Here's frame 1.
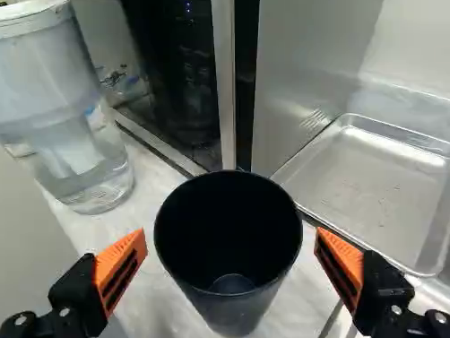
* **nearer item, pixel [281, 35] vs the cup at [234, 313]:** cup at [234, 313]
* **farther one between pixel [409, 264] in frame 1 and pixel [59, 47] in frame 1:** pixel [409, 264] in frame 1
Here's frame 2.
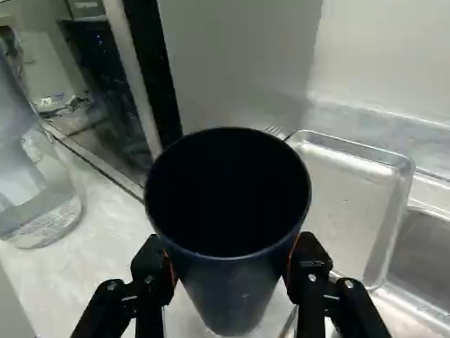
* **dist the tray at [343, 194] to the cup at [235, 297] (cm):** 34.2
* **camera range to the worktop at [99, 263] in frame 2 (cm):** 29.3
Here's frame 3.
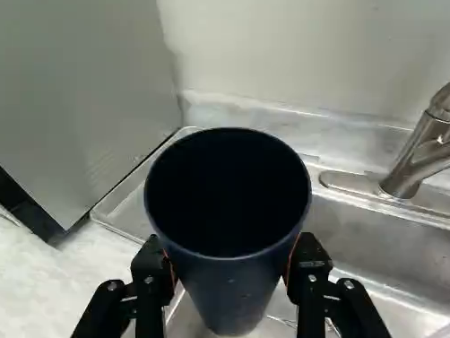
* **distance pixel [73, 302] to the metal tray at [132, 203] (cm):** 17.4
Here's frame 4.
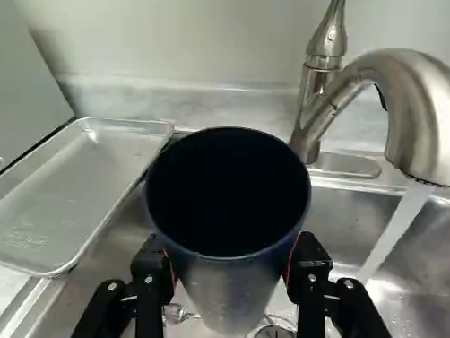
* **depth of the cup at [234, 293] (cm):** 10.3
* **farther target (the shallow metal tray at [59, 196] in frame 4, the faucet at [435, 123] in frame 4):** shallow metal tray
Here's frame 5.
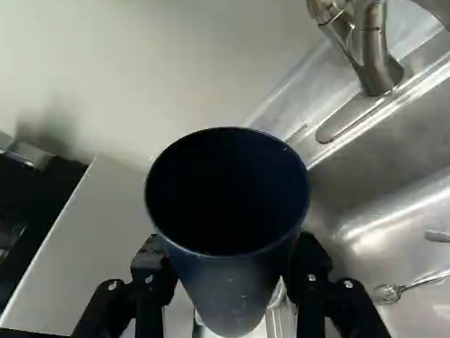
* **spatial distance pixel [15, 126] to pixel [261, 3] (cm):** 61.4
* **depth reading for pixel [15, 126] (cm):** 52.8
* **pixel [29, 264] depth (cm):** 30.7
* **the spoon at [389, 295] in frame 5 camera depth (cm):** 36.1
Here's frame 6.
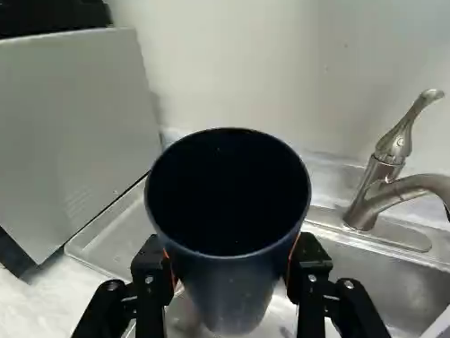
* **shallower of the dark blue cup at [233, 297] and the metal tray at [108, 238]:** dark blue cup
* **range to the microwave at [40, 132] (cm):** 30.3
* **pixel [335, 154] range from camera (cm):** 47.0
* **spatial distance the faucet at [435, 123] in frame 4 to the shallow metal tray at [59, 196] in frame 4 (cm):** 45.3
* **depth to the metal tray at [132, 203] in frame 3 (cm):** 40.5
